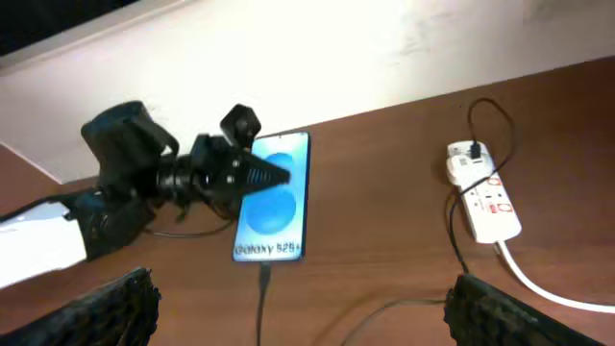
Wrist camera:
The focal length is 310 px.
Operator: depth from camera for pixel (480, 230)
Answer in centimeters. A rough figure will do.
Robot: 49
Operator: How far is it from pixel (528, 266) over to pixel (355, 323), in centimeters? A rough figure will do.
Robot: 27
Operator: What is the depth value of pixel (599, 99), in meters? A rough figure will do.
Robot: 0.61
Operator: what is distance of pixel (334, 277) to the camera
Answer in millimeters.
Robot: 537
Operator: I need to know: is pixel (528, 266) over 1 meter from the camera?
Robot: Nope.
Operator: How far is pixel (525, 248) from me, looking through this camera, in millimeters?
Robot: 473
